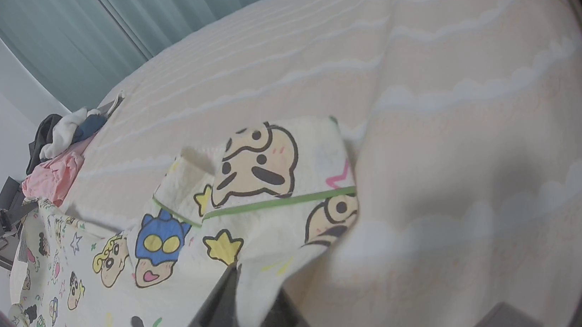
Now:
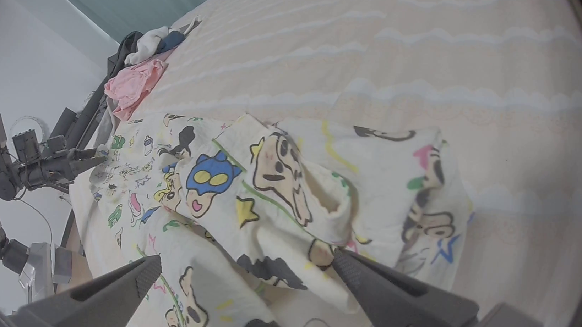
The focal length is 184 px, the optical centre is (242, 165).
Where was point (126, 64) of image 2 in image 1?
[41, 159]
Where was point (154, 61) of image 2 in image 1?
[68, 158]
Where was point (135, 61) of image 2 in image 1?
[50, 155]
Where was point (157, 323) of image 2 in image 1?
out of view
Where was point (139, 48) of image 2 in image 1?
[54, 138]
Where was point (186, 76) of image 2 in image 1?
[84, 202]
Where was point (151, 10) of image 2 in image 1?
[93, 73]
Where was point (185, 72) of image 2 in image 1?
[86, 191]
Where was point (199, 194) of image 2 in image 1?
moved
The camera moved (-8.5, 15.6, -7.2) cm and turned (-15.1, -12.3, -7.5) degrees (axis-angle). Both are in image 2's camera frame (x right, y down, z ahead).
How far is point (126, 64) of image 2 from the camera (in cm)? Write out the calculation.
Match in image 1: (41, 159)
Lens distortion: too large to triangulate
Depth by eye ~ 53.9 cm
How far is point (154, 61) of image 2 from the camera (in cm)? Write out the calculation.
Match in image 1: (68, 158)
Lens distortion: too large to triangulate
Depth by eye ~ 52.9 cm
